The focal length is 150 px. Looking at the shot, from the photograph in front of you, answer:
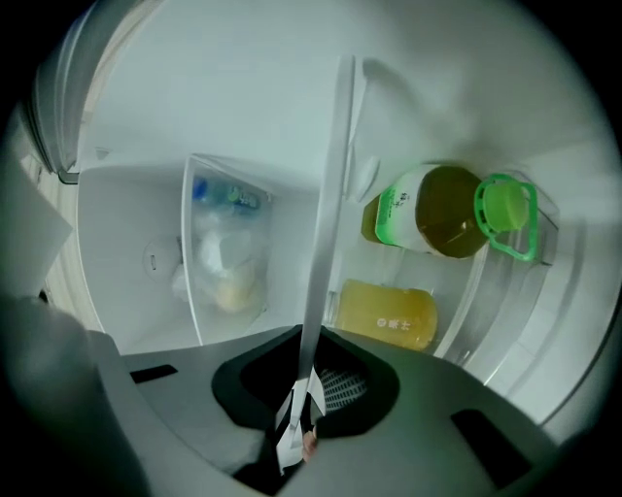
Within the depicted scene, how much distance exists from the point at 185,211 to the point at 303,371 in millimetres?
242

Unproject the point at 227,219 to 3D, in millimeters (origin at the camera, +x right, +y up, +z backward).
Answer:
(-170, 61, -271)

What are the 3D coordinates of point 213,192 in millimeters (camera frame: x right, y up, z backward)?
(-182, 107, -233)

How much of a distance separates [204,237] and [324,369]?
0.279 m

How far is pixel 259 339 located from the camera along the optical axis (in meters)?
0.077

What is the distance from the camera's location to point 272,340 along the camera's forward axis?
0.078m

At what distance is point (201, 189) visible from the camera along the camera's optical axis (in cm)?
20.5

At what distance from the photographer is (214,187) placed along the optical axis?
0.231 meters

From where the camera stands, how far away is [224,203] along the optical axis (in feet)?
0.854

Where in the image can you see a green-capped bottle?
(437,208)

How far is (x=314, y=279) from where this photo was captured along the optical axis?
0.076 meters

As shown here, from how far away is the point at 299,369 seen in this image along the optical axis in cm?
8.7

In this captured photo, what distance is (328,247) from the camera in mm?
73
